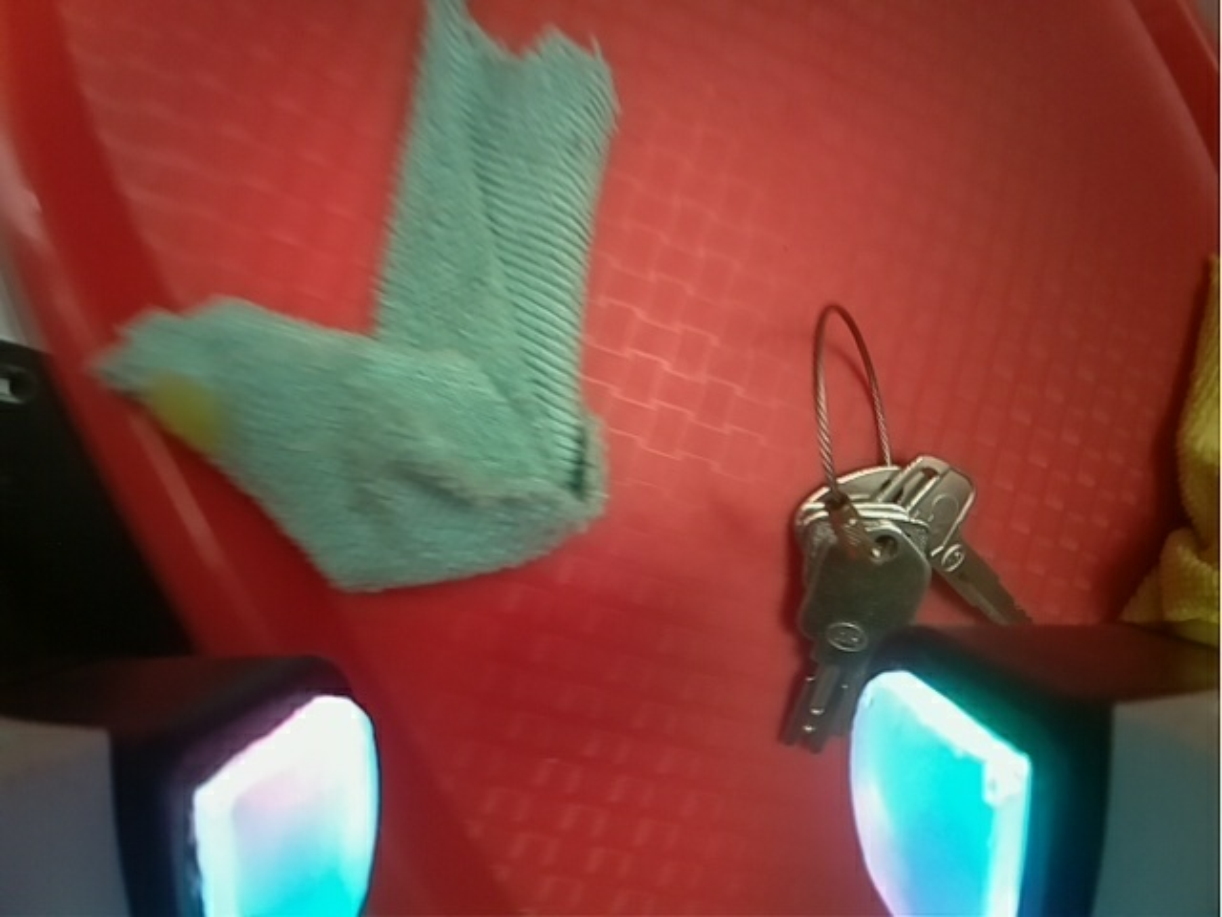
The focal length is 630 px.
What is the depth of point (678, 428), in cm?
12.7
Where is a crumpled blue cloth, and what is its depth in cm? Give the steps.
Position in the image: (430, 365)
Edge pixels: (272, 516), (604, 161)
Size in pixels = sqrt((604 - 272)^2 + (516 - 161)^2) = 486 px
Actual size ≈ 8.7 cm
Distance from the camera = focal length * actual size / size in pixels = 630 * 8.7 / 486 = 11.3 cm
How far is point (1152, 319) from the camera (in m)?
0.15
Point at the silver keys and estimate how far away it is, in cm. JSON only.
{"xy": [873, 575], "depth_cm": 12.8}
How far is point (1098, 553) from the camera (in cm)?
15.0
